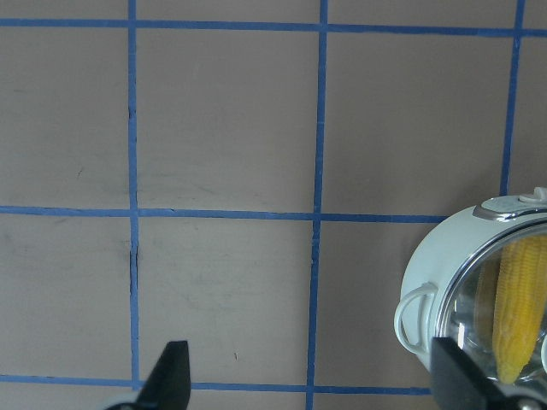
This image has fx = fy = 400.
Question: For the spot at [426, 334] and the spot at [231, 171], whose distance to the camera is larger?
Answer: the spot at [231, 171]

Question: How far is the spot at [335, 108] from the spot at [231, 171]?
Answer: ~157 millimeters

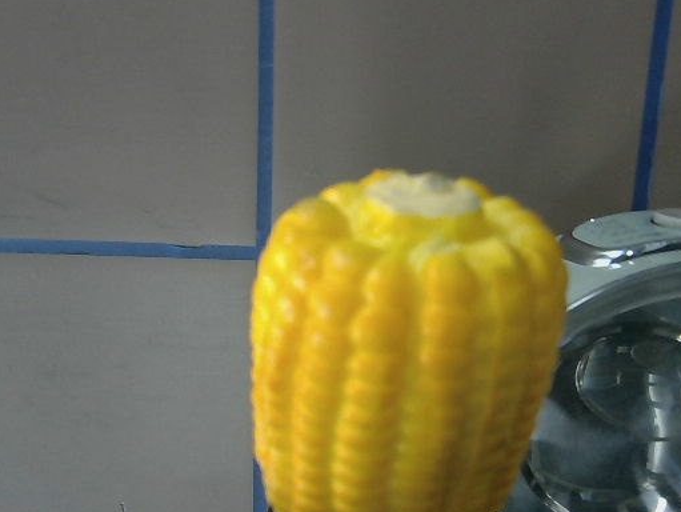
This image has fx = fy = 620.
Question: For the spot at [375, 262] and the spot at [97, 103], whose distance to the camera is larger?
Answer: the spot at [97, 103]

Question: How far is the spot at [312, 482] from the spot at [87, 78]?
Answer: ~374 millimeters

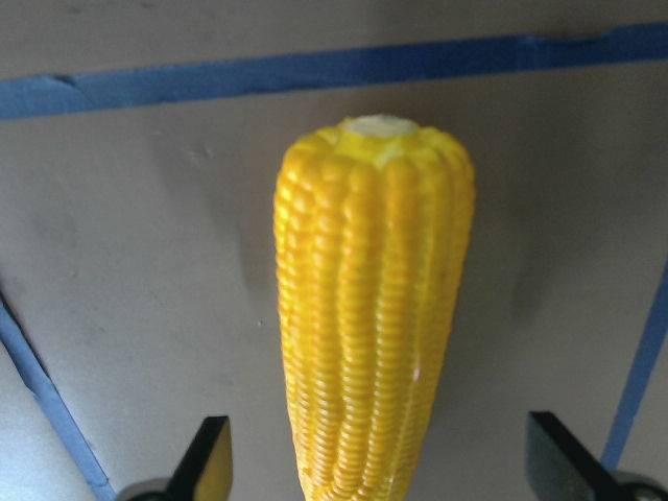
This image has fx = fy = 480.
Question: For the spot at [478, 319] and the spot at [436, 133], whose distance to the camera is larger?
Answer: the spot at [478, 319]

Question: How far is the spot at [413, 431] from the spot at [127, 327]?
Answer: ~102 millimeters

